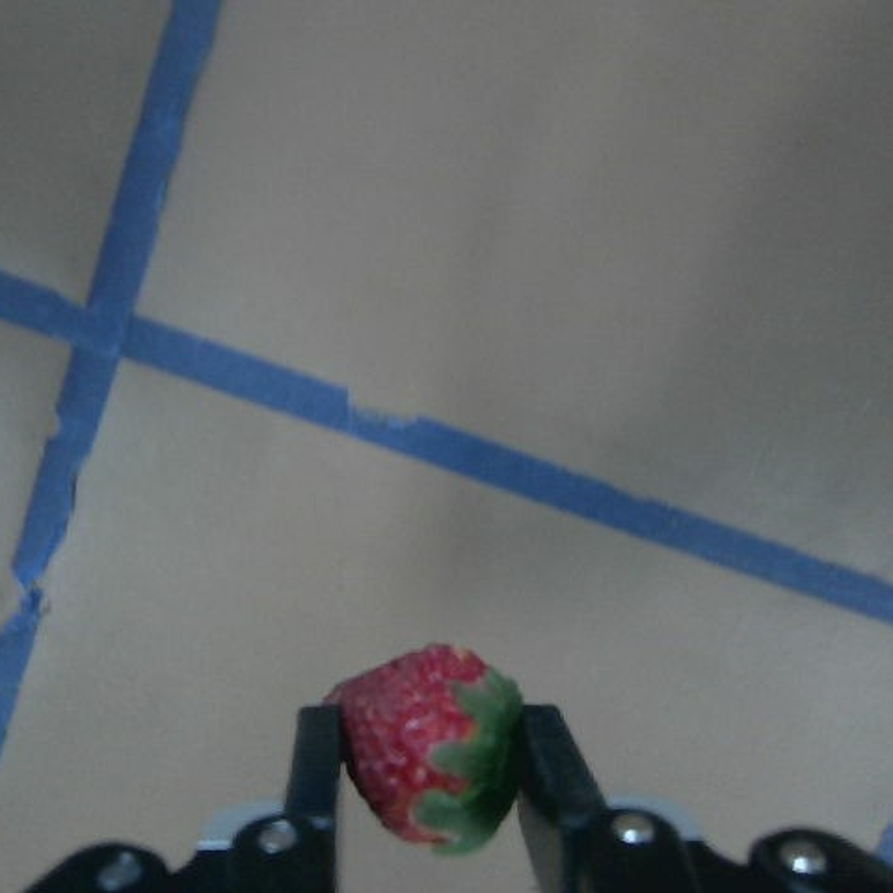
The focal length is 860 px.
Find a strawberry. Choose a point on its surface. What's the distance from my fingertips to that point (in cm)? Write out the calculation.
Where the fingertips would meet: pixel (429, 760), depth: about 16.0 cm
Strawberry: pixel (428, 717), depth: about 13.5 cm
Forward = object depth - fingertip depth = 13.5 - 16.0 = -2.5 cm
Right of the fingertips: about -0.2 cm
Down from the fingertips: about -1.6 cm
Distance = sqrt(forward^2 + right^2 + down^2) = sqrt((-2.5)^2 + (-0.2)^2 + (-1.6)^2) = 3.0 cm
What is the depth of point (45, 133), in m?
0.171
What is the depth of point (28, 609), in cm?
20.2
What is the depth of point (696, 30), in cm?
17.1
